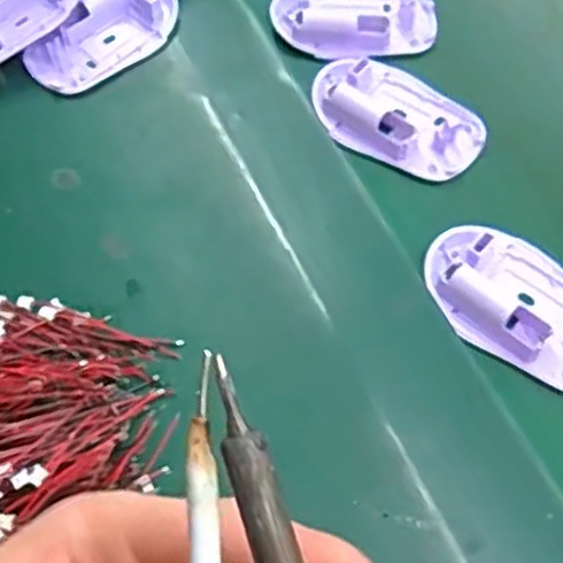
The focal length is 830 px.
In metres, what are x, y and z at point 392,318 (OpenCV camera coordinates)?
(0.051, 0.017, 0.389)

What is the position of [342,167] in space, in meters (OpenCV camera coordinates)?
(0.032, -0.060, 0.434)

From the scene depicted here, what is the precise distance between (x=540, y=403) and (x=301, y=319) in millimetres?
112

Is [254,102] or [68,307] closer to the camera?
[68,307]

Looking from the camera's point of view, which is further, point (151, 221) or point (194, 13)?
point (194, 13)

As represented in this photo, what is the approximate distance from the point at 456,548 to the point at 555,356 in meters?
0.103

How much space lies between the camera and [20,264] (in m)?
0.404

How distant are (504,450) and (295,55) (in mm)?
259

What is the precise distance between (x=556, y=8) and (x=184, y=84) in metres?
0.231

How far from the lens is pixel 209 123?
44.7 centimetres

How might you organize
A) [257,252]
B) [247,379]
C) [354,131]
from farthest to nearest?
[354,131] > [257,252] > [247,379]

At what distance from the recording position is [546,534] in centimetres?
33.9

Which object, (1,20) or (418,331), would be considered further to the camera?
(1,20)

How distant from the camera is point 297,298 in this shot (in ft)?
1.297

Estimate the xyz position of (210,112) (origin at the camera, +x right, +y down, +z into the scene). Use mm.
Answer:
(-39, -93, 451)

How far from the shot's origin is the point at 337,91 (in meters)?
0.450

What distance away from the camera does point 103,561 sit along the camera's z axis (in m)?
0.193

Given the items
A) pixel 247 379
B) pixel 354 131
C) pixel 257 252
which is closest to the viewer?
pixel 247 379

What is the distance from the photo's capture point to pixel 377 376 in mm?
372

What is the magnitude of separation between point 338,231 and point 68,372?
14.8 centimetres

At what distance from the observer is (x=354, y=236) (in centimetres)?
41.2

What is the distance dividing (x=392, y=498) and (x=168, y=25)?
299 millimetres

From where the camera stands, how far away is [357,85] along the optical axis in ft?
1.500
